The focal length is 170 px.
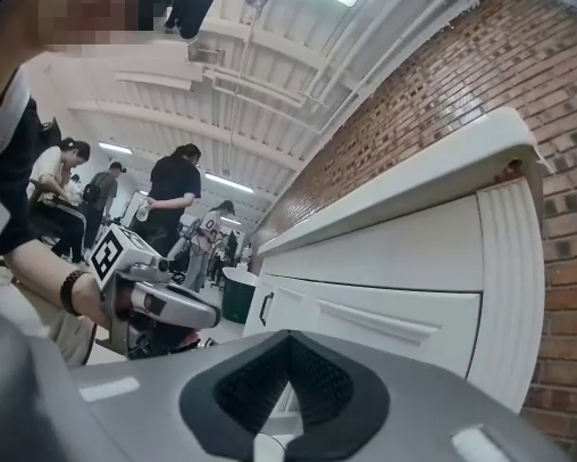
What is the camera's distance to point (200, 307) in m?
0.182

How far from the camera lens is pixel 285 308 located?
0.467m

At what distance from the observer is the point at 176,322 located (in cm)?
16.5

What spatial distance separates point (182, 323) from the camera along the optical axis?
16.7cm

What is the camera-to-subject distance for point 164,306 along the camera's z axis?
0.165m

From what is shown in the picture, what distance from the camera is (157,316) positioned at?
0.522 feet

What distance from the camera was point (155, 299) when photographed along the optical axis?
16.4 cm

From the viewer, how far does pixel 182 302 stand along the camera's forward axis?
17.4 centimetres

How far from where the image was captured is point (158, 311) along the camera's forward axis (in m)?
0.161
